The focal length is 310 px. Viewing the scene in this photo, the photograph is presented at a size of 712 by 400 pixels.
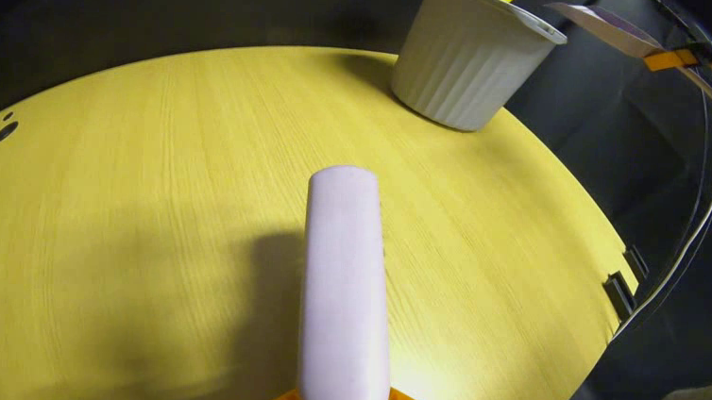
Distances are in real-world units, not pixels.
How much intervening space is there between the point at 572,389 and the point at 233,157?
42.4 cm

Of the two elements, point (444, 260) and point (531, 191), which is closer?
point (444, 260)

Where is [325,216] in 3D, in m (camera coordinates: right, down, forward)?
(-0.014, 0.008, 0.134)

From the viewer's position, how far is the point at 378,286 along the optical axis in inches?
4.63

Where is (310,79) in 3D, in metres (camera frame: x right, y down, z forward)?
(-0.060, -0.194, 0.391)

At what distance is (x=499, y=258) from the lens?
0.887ft

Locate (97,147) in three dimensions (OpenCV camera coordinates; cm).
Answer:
(-25.2, -7.6, 21.6)

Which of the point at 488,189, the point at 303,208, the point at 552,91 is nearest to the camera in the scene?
the point at 303,208

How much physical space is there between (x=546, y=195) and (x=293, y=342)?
40.6 cm

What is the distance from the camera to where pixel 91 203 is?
0.589 feet

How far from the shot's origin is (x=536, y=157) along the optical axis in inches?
18.13

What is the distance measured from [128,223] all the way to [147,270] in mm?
50

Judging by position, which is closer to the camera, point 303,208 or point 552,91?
point 303,208

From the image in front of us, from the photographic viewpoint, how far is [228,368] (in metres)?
0.142

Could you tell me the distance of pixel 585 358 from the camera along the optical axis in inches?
8.55

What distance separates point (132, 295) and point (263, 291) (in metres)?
0.093

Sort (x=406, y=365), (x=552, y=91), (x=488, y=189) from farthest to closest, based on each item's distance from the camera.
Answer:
1. (x=552, y=91)
2. (x=488, y=189)
3. (x=406, y=365)

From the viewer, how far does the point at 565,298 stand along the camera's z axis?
0.870 ft

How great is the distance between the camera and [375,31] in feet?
1.641

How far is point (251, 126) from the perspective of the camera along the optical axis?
0.288 m

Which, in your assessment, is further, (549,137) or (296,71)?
(549,137)

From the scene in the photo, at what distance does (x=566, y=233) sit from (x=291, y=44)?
0.549 m

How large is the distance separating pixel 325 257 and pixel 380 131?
0.851ft
